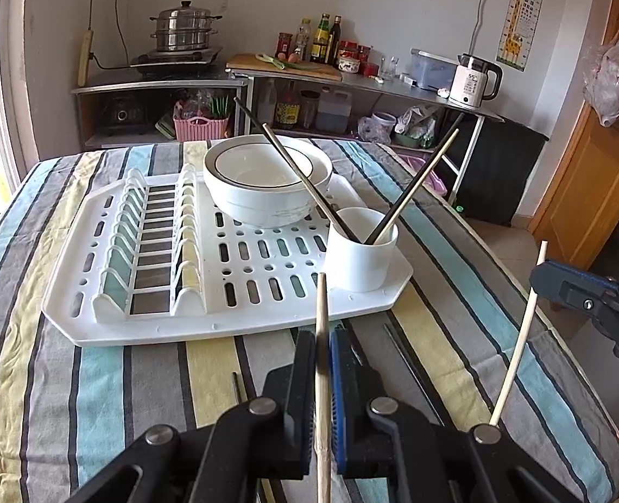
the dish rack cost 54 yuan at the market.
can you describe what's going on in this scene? a robot gripper is holding a chopstick over a table with a striped cloth. there's a white dish rack with bowls and a cup of chopsticks on it. behind the table are counters with a steamer pot, bottles, jars and a kettle.
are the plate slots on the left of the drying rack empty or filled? the plate slots are empty.
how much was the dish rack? 54 yuan
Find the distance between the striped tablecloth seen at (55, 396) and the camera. 20.2 cm
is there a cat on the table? no, there's no cat on the table.
